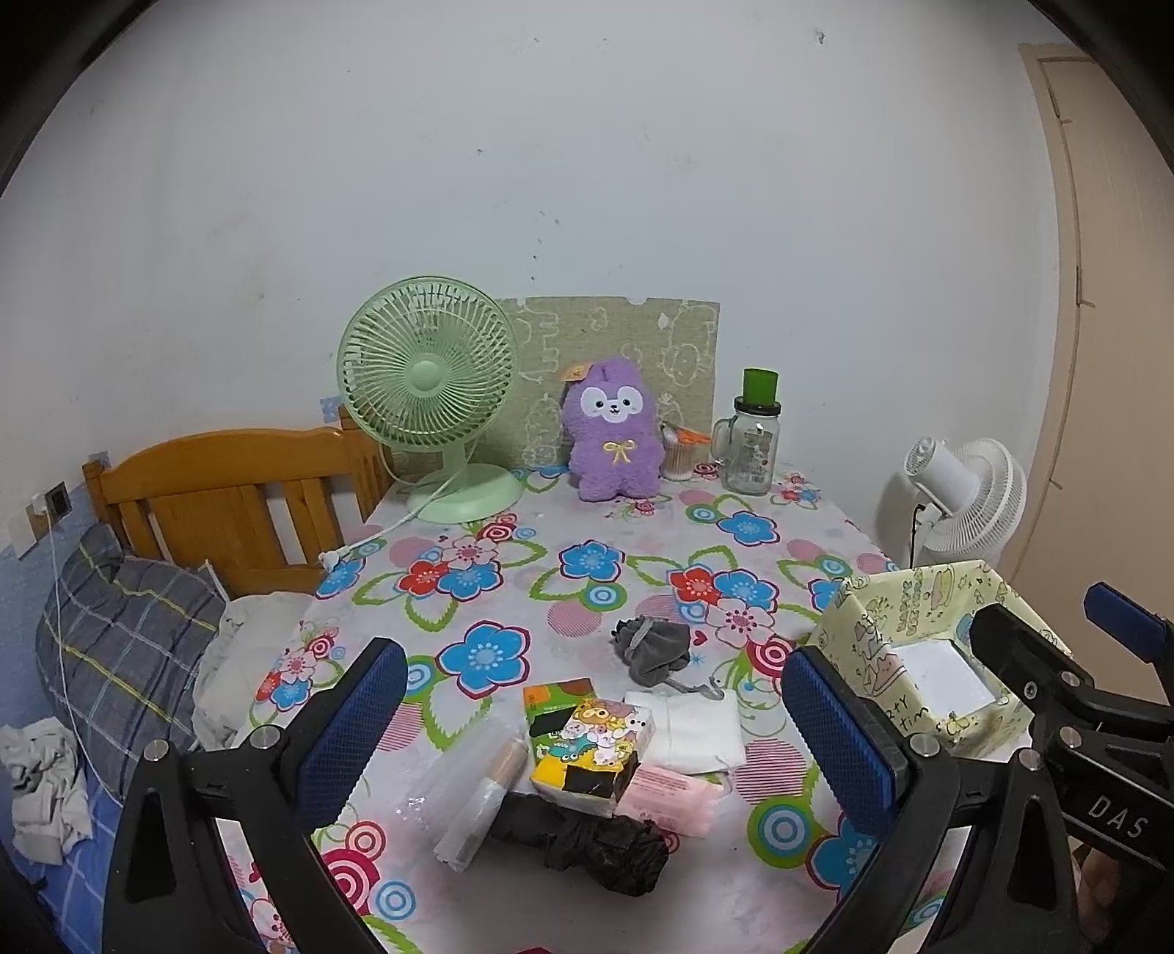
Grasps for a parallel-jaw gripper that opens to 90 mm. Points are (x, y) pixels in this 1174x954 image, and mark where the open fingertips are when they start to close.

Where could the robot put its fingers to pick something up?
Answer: [[599, 645], [701, 655]]

